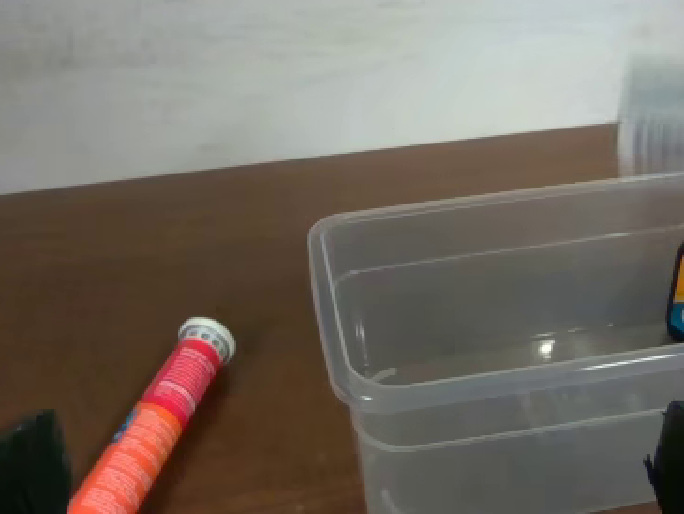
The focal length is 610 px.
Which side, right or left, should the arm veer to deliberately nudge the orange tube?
left
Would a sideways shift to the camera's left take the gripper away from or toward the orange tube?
toward
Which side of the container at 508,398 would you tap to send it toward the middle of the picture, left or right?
right
